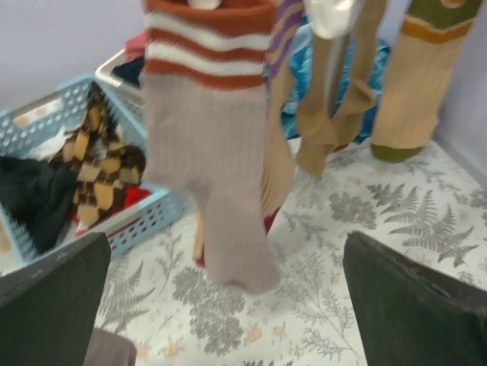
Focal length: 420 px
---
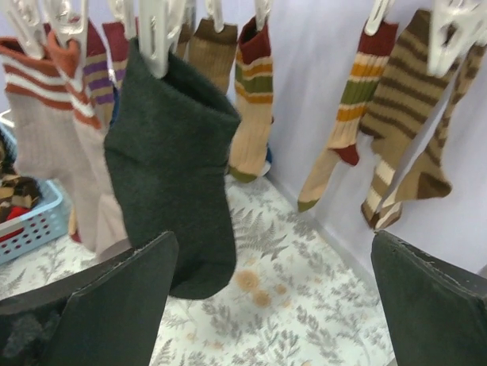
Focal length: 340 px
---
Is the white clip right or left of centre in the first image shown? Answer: right
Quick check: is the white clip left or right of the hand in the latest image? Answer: left
